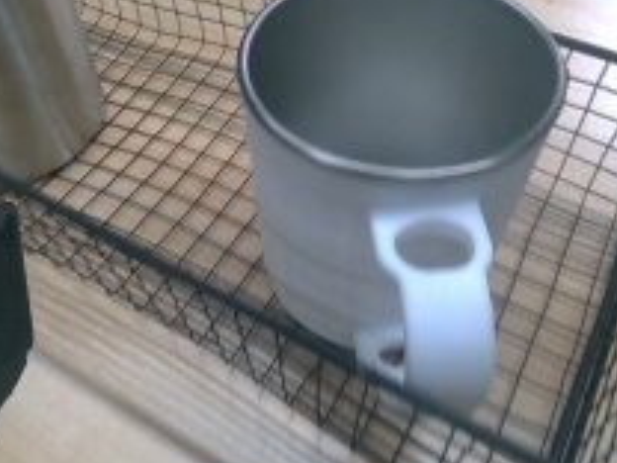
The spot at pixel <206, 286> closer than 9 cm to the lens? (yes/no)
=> No
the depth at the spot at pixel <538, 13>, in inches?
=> 13.8 in
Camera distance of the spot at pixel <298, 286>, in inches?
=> 8.1 in
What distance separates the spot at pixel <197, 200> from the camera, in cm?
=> 27.3 cm
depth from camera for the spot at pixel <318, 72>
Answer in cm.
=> 21.6 cm
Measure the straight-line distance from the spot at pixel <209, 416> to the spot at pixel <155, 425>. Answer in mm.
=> 18 mm
